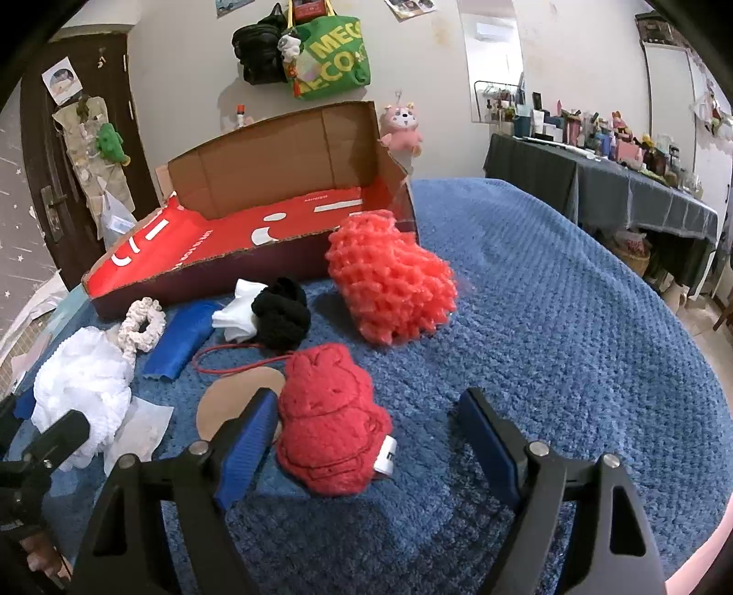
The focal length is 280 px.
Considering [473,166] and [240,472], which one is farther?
[473,166]

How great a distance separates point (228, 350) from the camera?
168 mm

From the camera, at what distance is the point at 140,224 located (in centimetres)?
29.2

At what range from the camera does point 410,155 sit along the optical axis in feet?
3.635

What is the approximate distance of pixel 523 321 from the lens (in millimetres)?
148

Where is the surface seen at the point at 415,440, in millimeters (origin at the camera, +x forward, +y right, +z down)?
(108, 20, 51)

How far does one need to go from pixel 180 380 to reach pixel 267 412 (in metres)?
0.097

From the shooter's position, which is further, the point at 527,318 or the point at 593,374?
the point at 527,318

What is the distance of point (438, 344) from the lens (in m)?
0.148

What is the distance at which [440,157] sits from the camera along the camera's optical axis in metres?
1.132

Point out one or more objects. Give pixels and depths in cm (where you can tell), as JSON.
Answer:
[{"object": "cream scrunchie", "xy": [142, 324], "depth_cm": 19.0}, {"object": "red bunny-shaped plush", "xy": [329, 421], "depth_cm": 9.3}, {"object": "cluttered table", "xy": [641, 192]}, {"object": "white cloth", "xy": [238, 316], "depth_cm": 16.4}, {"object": "blue sheet", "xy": [183, 338], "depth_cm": 16.9}, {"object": "coral foam net", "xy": [389, 283]}]

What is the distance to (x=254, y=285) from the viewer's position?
0.188m

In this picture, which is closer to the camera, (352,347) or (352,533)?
(352,533)

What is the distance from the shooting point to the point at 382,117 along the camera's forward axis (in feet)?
3.275

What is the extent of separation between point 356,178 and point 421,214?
0.156 meters

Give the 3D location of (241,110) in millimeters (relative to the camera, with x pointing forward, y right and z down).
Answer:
(894, -555, -915)

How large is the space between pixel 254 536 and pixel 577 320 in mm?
206

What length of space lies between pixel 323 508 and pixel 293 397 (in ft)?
0.153
